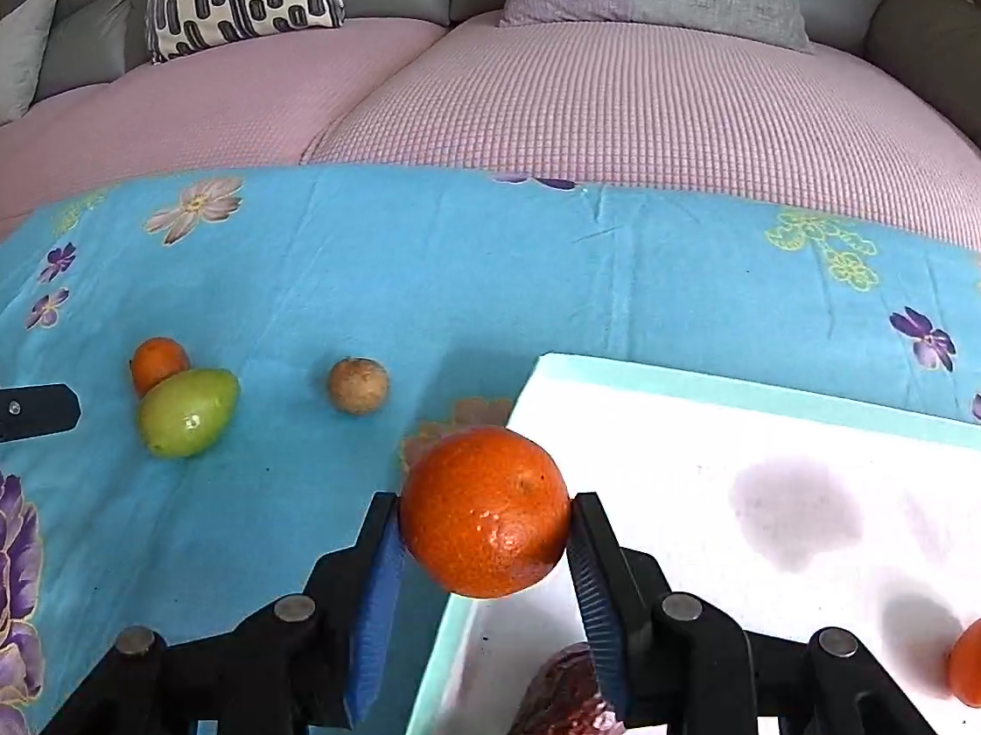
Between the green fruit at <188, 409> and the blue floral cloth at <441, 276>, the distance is 5.6 in.
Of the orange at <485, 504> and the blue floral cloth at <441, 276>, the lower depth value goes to the orange.
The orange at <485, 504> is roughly 1.4 in across.
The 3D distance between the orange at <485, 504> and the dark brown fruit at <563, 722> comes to 2.7 in.
